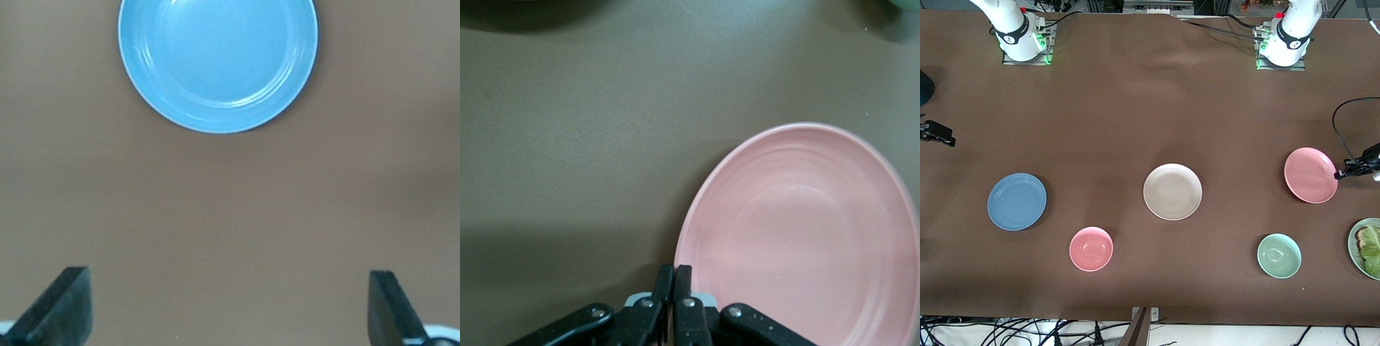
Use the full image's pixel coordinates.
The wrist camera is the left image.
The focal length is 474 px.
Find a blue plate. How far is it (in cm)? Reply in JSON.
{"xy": [220, 31], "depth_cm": 48.5}
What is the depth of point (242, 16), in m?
0.481
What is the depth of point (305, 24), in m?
0.471
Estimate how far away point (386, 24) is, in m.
0.480
